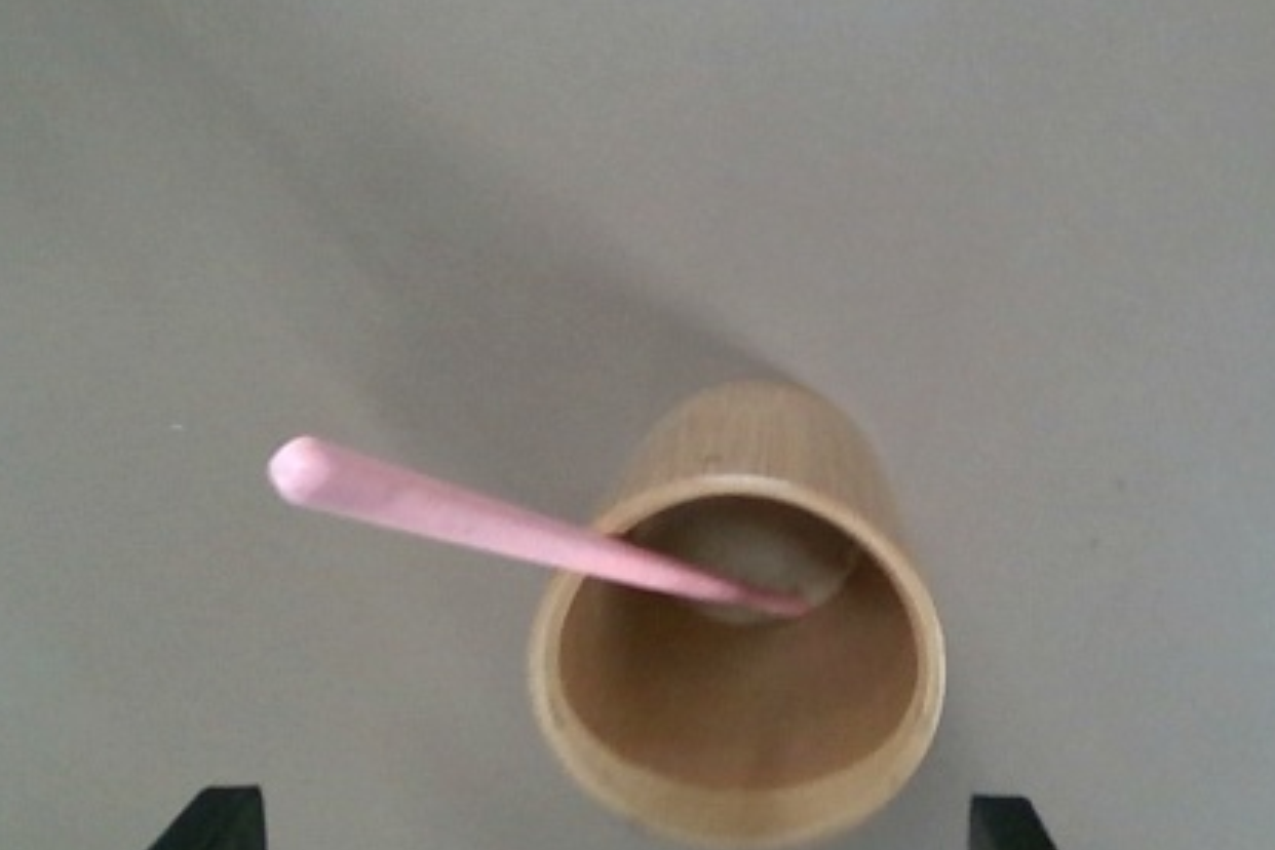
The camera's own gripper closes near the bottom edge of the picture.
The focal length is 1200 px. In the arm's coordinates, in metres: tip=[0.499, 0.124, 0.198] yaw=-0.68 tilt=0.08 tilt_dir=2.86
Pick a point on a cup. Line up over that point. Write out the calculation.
Cup: pixel (743, 734)
Going straight down, the gripper lands at: (685, 590)
Error right in the image ≈ 0.012 m
Error up in the image ≈ -0.038 m
Image right, in the arm's axes = (cos(yaw), sin(yaw)) = (cos(-0.68), sin(-0.68)) = (0.778, -0.629)
Image up, in the arm's axes = (-sin(yaw), cos(yaw)) = (0.629, 0.778)
Move = error right × image right + error up × image up = 0.012 × (0.778, -0.629) + (-0.038) × (0.629, 0.778) = (-0.015, -0.037) m
Target = tip + move = (0.499, 0.124) + (-0.015, -0.037) = (0.484, 0.087) m
Distance to move = √((-0.015)² + (-0.037)²) = 0.040 m
Lined up already (within 0.02 m)? 0.040 ≥ 0.02, so no
